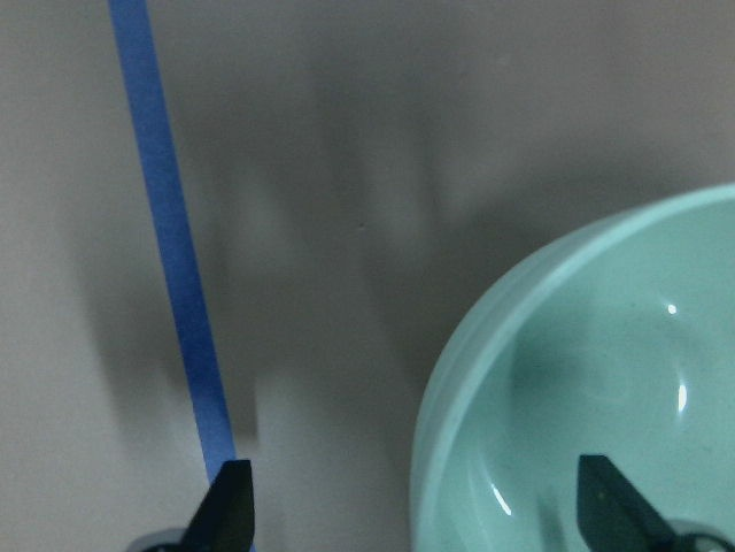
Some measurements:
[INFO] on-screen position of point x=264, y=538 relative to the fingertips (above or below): below
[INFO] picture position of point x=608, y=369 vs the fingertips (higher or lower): higher
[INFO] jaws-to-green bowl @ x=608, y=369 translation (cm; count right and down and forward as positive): (+6.7, -2.5, +2.1)
